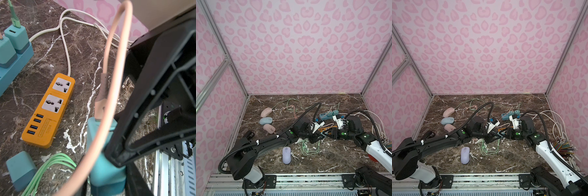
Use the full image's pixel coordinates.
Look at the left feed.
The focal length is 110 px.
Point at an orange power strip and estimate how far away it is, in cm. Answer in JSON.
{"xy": [49, 119], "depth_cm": 22.1}
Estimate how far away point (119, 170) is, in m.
0.07
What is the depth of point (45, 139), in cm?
20.3
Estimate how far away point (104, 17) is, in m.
0.52
